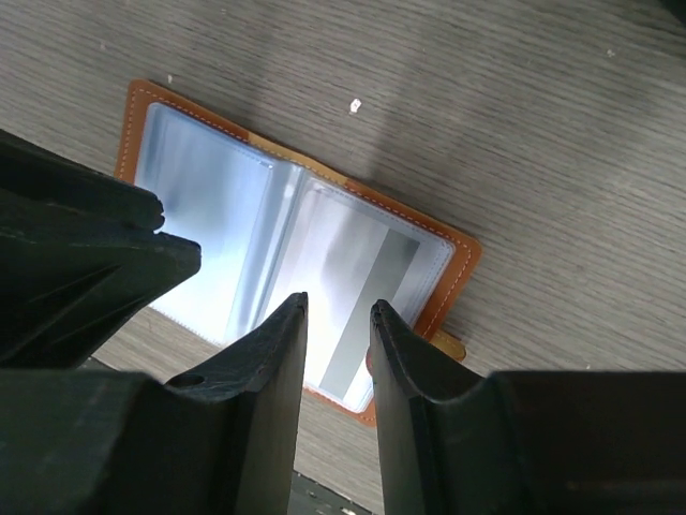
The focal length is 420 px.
Checking: how far is the point at <239, 138> from my camera right now?
A) 10.0 cm
B) 16.8 cm
B)
Compare the depth of the point at <646, 293> and the point at <244, 451>. Which is farther?
A) the point at <646, 293>
B) the point at <244, 451>
A)
How far back from the lens is the point at <218, 39>?
A) 2.8 cm
B) 5.0 cm
C) 16.0 cm
D) 8.9 cm
C)
Which one is closer up, the point at <598, 122> or the point at <316, 150>?
A) the point at <316, 150>
B) the point at <598, 122>
B)
i need the depth for the point at <595, 62>
A) 22.1 cm
B) 12.7 cm
C) 7.3 cm
B)
